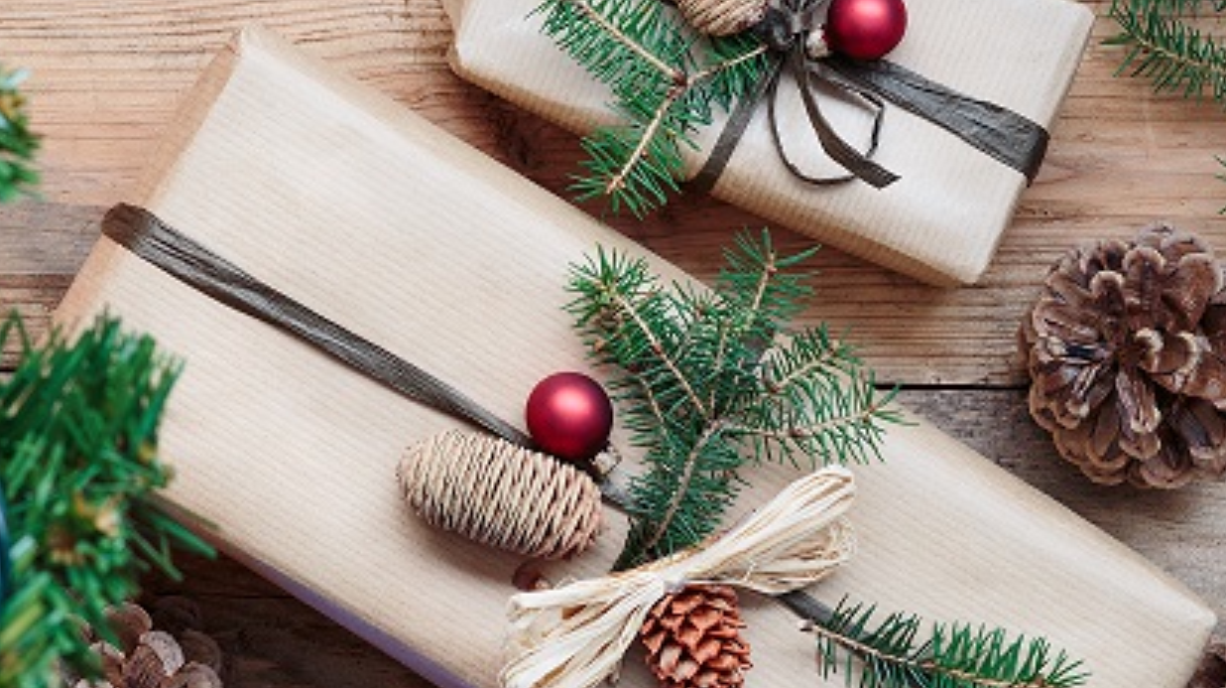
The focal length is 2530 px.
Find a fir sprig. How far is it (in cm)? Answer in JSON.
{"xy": [718, 385], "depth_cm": 60.7}
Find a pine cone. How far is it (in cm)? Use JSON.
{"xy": [1150, 358], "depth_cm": 64.6}
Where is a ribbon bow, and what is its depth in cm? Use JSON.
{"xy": [623, 600], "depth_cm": 59.4}
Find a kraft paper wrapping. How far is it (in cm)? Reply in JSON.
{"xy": [941, 46], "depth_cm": 64.8}
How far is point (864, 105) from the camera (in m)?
0.642
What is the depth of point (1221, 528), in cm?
68.4
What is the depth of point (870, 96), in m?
0.641
